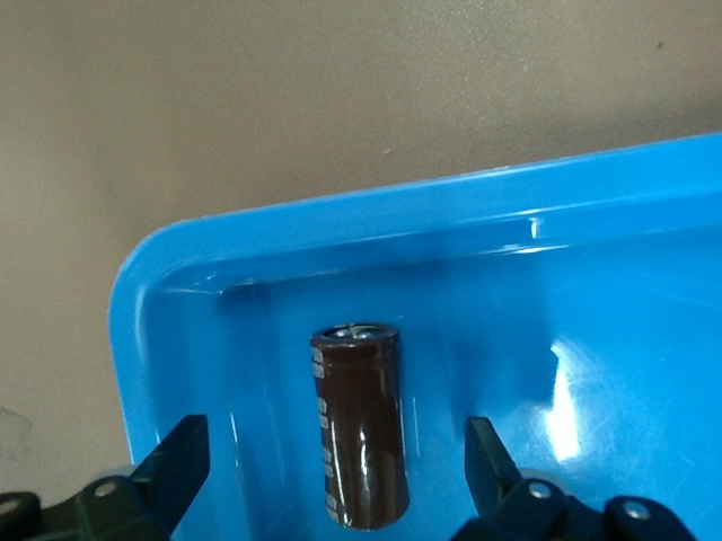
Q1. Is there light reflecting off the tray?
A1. Yes, there's a bright reflection on the tray.

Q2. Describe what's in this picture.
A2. A dark brown cylindrical capacitor lies in a shiny blue tray on a beige-brown surface, with two black gripper fingers at the bottom edge.

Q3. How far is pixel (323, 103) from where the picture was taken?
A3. ~6.2 inches

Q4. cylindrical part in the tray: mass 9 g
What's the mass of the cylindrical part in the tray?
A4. Its mass is 9 g.

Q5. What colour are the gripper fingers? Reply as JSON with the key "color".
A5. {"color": "black"}

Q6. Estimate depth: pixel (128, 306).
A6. ~5.7 inches

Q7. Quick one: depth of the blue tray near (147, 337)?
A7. ~5.8 inches

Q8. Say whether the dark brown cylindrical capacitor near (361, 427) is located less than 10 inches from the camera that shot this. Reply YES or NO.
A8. YES

